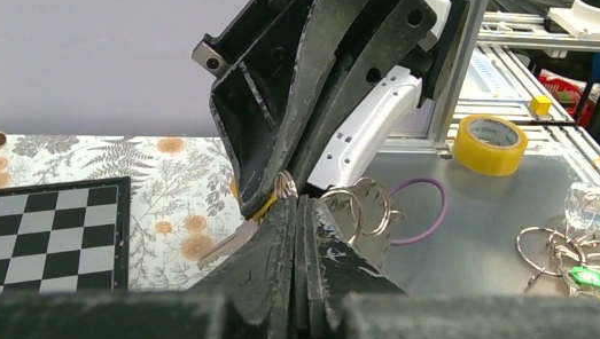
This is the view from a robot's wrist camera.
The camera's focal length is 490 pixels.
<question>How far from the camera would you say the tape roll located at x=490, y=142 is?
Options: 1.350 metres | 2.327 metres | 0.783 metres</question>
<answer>0.783 metres</answer>
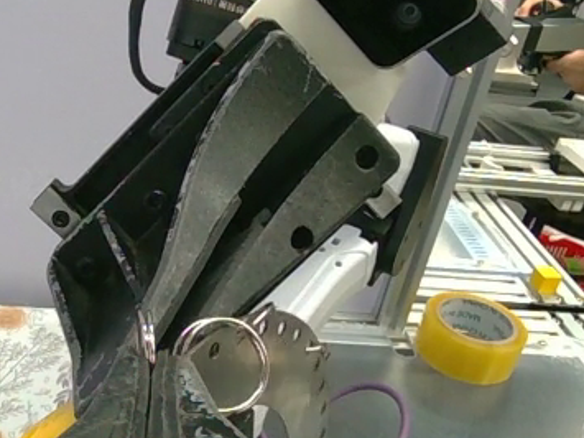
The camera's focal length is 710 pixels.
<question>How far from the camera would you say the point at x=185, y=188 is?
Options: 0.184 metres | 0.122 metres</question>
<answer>0.184 metres</answer>
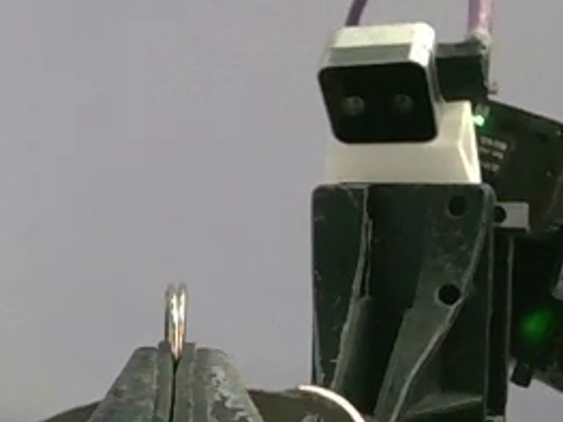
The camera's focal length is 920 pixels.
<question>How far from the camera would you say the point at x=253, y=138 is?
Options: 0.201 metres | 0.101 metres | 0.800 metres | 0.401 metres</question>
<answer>0.800 metres</answer>
